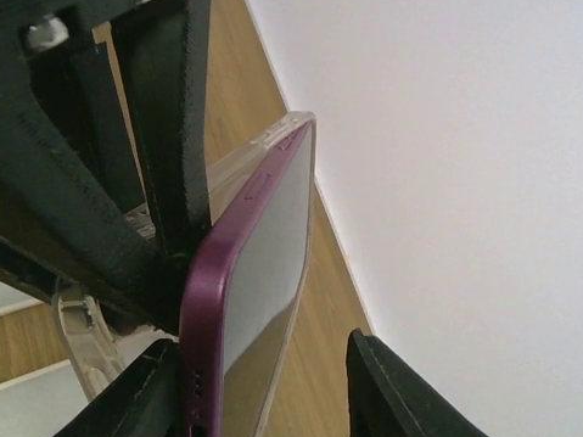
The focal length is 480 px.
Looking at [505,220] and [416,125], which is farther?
[416,125]

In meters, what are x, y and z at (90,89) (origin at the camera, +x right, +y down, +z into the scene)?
(-0.040, -0.025, 0.091)

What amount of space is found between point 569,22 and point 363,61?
197 millimetres

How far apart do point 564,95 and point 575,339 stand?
225 millimetres

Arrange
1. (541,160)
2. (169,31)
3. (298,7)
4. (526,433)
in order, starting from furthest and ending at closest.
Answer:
1. (298,7)
2. (526,433)
3. (541,160)
4. (169,31)

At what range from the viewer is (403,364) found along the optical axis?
0.08 m

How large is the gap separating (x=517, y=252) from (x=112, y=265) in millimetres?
473

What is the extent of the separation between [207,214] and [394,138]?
456 millimetres

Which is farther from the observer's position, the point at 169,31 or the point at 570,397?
the point at 570,397

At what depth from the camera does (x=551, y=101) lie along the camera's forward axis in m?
0.44

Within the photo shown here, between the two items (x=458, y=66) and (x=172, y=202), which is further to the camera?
(x=458, y=66)

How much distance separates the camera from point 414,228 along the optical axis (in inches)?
20.81

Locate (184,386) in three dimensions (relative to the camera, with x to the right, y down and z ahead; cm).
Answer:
(-1.8, 2.8, 8.0)

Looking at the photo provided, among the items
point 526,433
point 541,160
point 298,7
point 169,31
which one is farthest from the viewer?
point 298,7

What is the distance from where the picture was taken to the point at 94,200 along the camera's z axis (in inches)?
2.60

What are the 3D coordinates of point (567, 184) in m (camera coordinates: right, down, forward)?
(0.251, -0.031, 0.443)

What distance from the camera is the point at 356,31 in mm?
532

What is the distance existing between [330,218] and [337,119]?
11.6 centimetres

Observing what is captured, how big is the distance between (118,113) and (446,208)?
458 millimetres

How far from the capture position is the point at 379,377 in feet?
0.25

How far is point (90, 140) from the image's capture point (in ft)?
0.30

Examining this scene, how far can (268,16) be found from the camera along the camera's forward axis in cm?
59.1

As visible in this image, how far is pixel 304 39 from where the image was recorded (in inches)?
22.36
